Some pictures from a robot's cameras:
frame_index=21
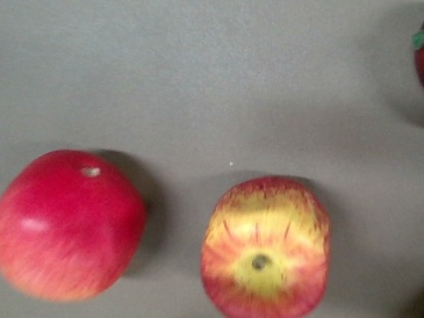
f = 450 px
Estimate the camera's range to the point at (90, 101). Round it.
28 centimeters.
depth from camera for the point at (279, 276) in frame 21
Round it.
20 centimeters.
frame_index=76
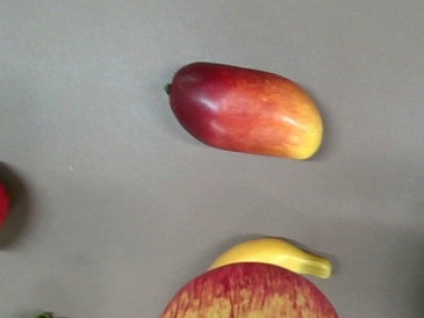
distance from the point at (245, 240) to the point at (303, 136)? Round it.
11 centimeters.
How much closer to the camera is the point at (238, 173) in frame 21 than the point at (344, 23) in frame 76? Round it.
10 centimeters.
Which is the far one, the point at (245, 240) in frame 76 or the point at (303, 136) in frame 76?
The point at (245, 240) in frame 76.
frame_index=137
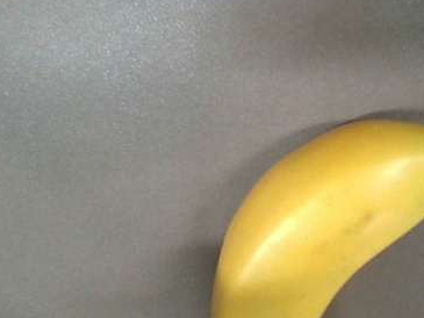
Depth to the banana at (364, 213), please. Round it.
12 centimeters.
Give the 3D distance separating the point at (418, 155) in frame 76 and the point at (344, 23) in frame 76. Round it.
12 centimeters.
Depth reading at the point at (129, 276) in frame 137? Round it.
18 centimeters.
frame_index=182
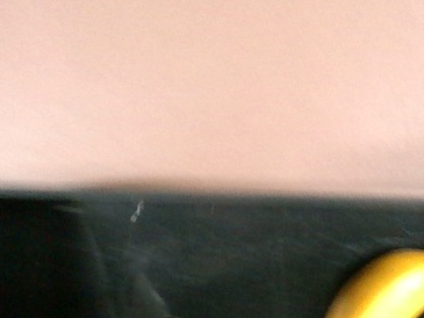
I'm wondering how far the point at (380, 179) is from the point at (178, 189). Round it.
13 centimeters.
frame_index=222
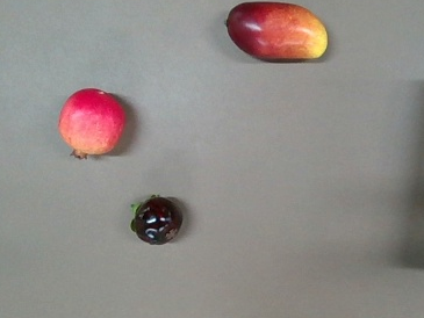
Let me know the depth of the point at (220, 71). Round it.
59 centimeters.
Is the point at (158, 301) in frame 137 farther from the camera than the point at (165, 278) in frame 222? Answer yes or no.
No.
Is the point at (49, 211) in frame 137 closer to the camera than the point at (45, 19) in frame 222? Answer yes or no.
Yes.
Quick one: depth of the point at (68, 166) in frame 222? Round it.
62 centimeters.
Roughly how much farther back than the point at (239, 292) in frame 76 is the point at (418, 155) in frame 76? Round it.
22 centimeters.
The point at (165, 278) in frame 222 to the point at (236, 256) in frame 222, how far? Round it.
10 centimeters.
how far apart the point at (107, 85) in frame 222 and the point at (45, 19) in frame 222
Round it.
11 centimeters.
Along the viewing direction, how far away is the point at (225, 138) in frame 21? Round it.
26 centimeters.
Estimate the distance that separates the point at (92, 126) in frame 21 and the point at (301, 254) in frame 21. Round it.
15 centimeters.
